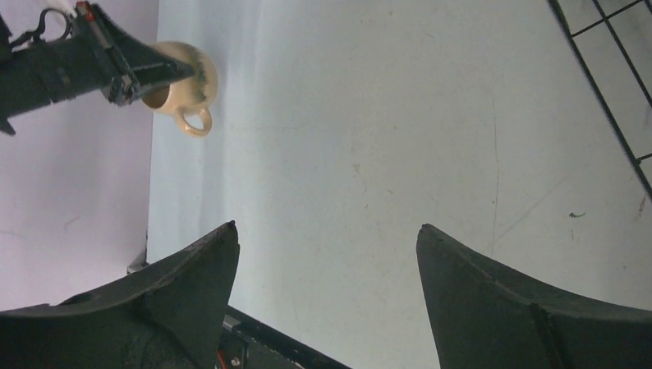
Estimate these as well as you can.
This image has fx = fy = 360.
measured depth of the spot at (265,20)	537 millimeters.
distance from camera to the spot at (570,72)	317 millimeters.
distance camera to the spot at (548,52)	326 millimeters.
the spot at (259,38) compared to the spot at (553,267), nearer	The spot at (553,267).
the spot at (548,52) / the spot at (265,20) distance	387 millimeters.
